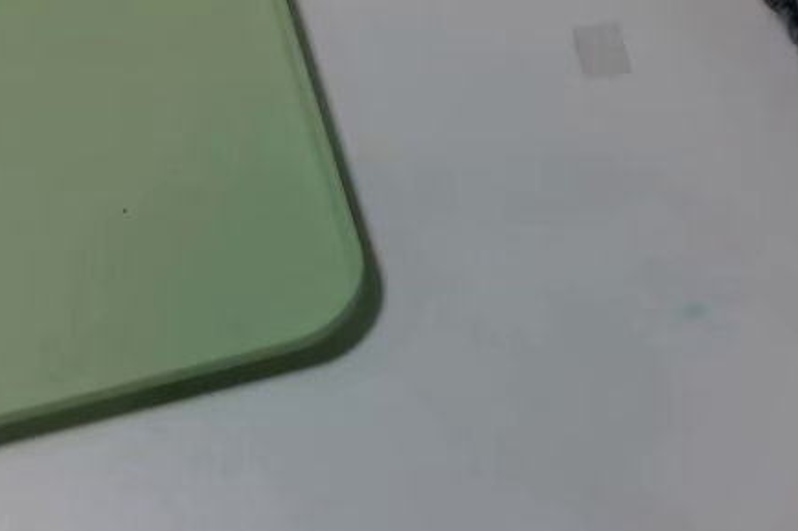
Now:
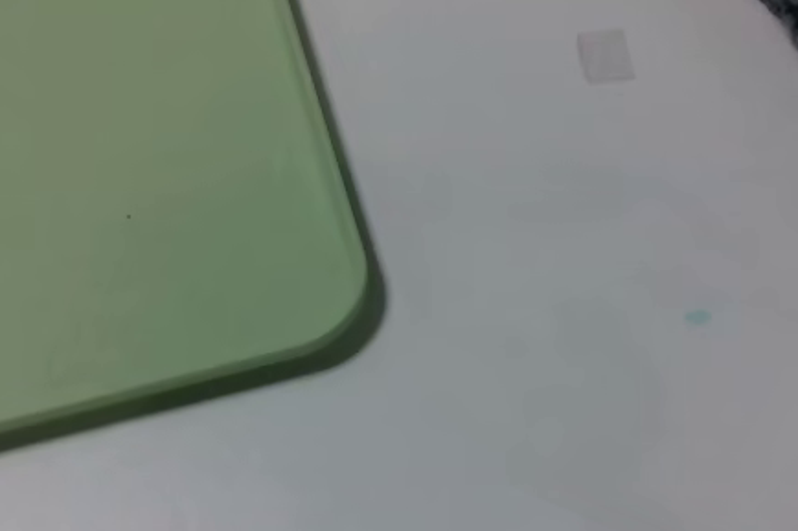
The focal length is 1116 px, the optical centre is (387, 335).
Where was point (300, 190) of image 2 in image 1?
[297, 185]
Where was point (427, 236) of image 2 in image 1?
[424, 231]
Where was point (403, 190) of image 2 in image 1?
[400, 185]
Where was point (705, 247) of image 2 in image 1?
[702, 241]
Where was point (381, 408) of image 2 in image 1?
[378, 404]
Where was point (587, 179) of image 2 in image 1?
[584, 173]
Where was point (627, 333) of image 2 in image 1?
[624, 328]
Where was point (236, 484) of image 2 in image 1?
[232, 479]
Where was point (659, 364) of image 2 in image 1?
[655, 359]
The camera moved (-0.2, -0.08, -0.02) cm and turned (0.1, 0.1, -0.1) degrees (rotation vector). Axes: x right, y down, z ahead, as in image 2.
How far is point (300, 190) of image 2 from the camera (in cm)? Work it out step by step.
Match in image 1: (297, 185)
Lens distortion: small
With the camera's turn undone = (297, 185) rotated by (-0.1, -0.1, 0.1) degrees = (295, 187)
Parallax in x = 295 - 300 = -5 px, too small to triangulate
Depth ≈ 43.8 cm
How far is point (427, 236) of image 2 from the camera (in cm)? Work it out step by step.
Match in image 1: (424, 231)
Lens distortion: small
With the camera's turn undone = (424, 231) rotated by (-0.1, -0.1, 0.1) degrees = (422, 233)
Parallax in x = 422 - 427 = -5 px, too small to triangulate
Depth ≈ 42.6 cm
